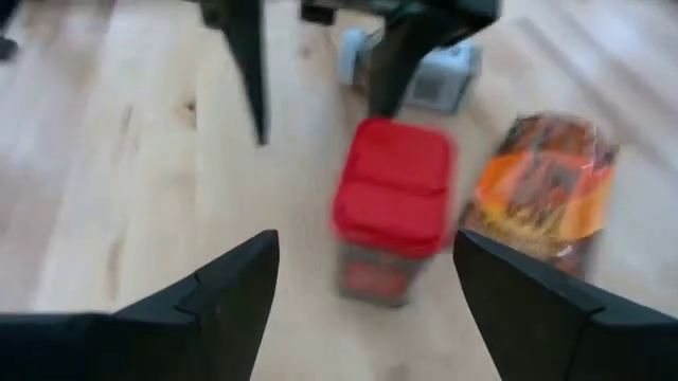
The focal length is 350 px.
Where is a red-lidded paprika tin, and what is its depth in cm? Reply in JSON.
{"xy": [396, 189], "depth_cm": 13.6}
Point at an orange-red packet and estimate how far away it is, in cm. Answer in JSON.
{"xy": [537, 204], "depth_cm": 22.0}
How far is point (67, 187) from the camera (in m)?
0.23
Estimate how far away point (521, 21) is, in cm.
36.2
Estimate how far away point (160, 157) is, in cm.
25.0
